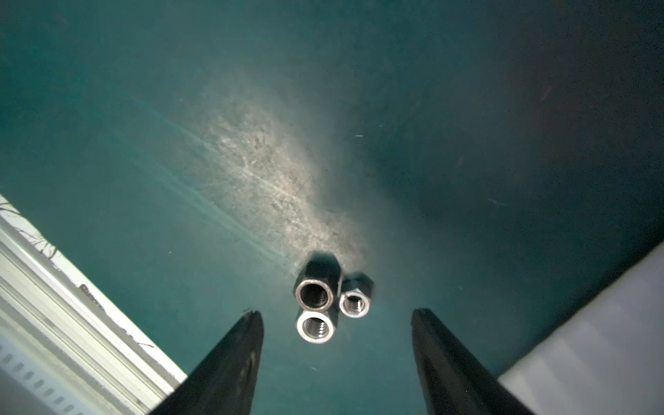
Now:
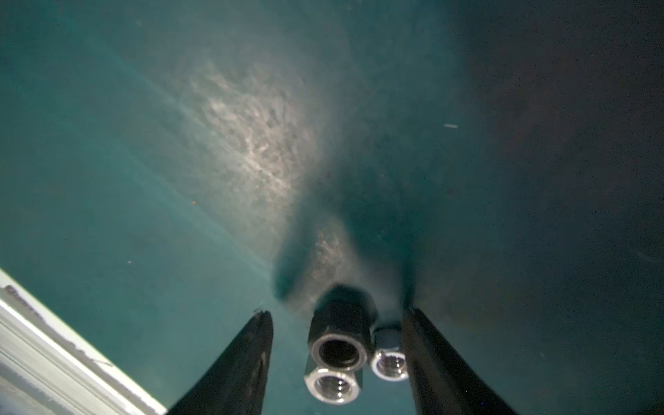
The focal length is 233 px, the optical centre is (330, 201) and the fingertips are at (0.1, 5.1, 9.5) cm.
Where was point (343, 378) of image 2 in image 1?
[321, 318]
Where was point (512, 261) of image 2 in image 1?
[419, 217]
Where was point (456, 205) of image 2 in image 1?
[374, 184]
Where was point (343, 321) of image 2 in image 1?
[315, 273]
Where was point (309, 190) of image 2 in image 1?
[284, 185]
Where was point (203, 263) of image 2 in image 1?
[220, 245]
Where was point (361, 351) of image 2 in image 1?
[328, 291]
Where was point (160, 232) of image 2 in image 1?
[191, 226]
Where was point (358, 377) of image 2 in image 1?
[333, 317]
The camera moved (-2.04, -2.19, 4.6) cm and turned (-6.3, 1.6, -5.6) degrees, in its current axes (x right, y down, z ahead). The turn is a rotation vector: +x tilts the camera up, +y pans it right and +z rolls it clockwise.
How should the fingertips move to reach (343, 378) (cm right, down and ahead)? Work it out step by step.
Same point in image 1: (321, 318)
Lens distortion: small
Without the rotation = (321, 318) rotated by (6.3, -1.6, 5.6) degrees = (305, 286)
Shift in y = 286 - 378 = -92 px
Pixels from centre = 286 - 201 = 85 px
Depth = (focal length * move down - pixels from centre * move ahead) / shift = (233 * (-2.19) - 85 * 4.6) / (-92) = (-510.27 - 391) / (-92) = -901.27 / (-92) = 9.8 cm
Right of the camera: about 0.5 cm
Down from the camera: about 7.0 cm
Offset = (right, down, depth) - fingertips = (0.5, 7.0, 9.8) - (0.1, 5.1, 9.5) = (0.4, 1.9, 0.3) cm
Between the fingers? no
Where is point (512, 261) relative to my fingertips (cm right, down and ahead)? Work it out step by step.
Same point in image 1: (419, 217)
Lens distortion: small
Without the rotation = (419, 217) rotated by (6.3, -1.6, 5.6) degrees = (411, 200)
Shift in x = 411 - 512 = -101 px
Pixels from centre = 411 - 330 = 81 px
Depth = (focal length * move right - pixels from centre * move ahead) / shift = (233 * (-2.04) - 81 * 4.6) / (-101) = (-475.32 - 372.6) / (-101) = -847.92 / (-101) = 8.4 cm
Right of the camera: about 6.6 cm
Down from the camera: about 2.0 cm
Offset = (right, down, depth) - fingertips = (6.6, 2.0, 8.4) - (0.1, 5.1, 9.5) = (6.5, -3.1, -1.1) cm
Between the fingers? no
